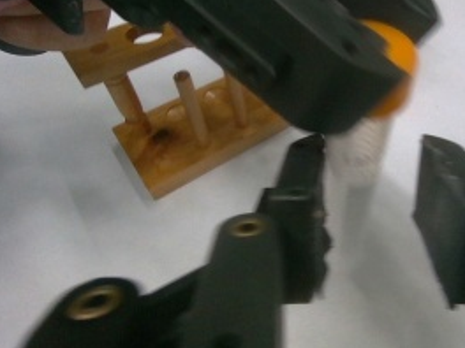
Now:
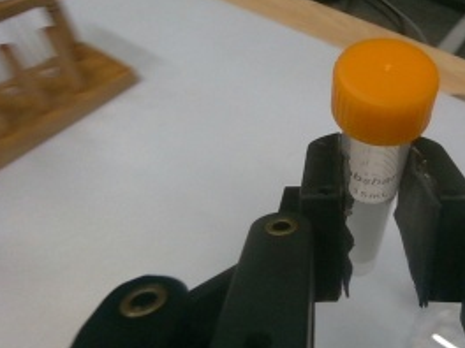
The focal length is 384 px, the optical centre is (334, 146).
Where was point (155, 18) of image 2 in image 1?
hidden
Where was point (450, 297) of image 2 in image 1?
on the gripper
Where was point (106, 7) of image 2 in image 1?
out of view
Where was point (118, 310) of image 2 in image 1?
on the gripper
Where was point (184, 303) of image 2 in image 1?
on the gripper
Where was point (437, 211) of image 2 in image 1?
on the gripper
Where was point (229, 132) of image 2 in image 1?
out of view
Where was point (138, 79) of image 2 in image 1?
hidden
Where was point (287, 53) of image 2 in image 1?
out of view
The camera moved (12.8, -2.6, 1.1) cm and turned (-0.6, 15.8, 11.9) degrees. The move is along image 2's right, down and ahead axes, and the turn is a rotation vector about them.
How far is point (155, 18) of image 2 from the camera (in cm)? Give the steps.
Same point in image 1: hidden, so can't triangulate
Depth ≈ 41.1 cm
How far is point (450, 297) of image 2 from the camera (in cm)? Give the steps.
Same point in image 1: it moves with the camera, so can't triangulate
Depth ≈ 8.2 cm
